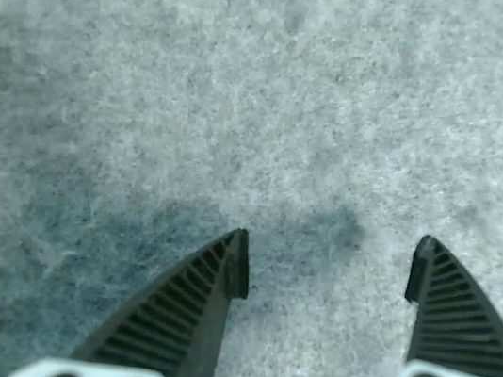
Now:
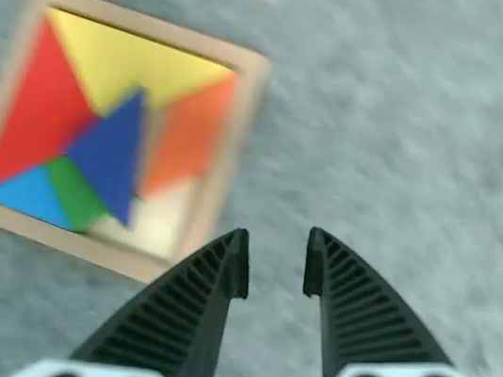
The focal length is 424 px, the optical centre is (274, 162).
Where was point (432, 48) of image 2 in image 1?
out of view
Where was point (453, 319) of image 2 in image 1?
[311, 194]
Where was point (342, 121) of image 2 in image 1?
[86, 10]
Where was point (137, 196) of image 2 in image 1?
out of view
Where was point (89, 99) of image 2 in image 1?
out of view
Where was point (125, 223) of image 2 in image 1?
out of view
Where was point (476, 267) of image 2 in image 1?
[315, 120]
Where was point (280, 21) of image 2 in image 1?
out of view
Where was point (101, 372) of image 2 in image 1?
on the gripper
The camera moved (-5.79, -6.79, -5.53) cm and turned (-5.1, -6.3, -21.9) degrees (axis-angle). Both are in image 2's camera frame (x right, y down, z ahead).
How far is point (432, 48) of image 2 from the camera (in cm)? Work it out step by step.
Same point in image 1: out of view, so can't triangulate
Depth by eye ≈ 21.5 cm
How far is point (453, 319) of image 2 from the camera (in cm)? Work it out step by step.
Same point in image 1: (311, 194)
Lens distortion: small
Corrected for the turn = (311, 194) rotated by (5.1, 6.3, 21.9) degrees = (350, 178)
Shift in y = 178 - 319 = -141 px
Pixels from centre = 178 - 162 = 16 px
Depth = (focal length * move down - pixels from centre * move ahead) / shift = (424 * (-6.79) - 16 * (-5.53)) / (-141) = (-2878.96 - (-88.48)) / (-141) = -2790.48 / (-141) = 19.8 cm
